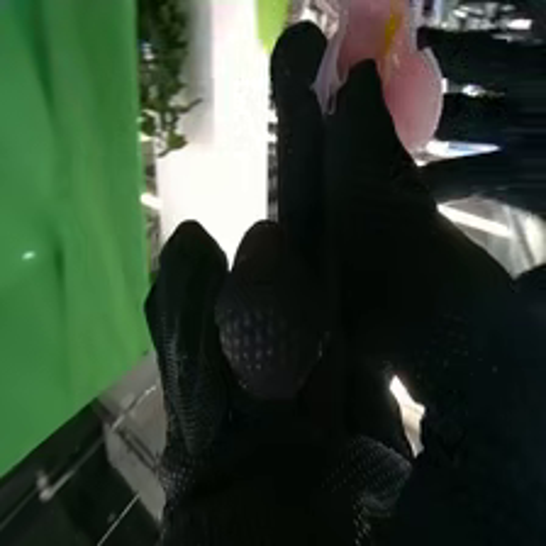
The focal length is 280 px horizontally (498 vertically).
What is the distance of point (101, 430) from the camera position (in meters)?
2.395

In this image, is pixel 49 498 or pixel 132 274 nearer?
pixel 132 274

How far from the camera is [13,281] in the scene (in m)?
1.019

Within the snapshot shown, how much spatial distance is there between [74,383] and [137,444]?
1192 millimetres

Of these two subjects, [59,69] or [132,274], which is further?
[132,274]

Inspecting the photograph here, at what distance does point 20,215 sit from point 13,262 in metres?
0.105

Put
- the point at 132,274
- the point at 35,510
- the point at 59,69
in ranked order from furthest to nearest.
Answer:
the point at 35,510 > the point at 132,274 > the point at 59,69

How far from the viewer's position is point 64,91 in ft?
3.234

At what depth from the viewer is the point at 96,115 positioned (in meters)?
1.072

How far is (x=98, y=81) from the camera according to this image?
105.5 cm

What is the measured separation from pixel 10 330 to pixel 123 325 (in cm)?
39.7

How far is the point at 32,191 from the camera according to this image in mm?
994

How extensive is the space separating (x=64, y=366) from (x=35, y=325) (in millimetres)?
161

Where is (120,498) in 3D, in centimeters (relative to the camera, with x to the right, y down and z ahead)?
(-130.9, 108.1, 230.8)

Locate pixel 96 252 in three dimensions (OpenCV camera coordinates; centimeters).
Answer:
(-77.9, -4.6, 118.8)

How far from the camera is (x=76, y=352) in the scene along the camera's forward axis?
122.4cm

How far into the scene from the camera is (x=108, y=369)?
1341 mm

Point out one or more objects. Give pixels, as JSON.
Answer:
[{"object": "pink flower", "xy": [418, 101]}]
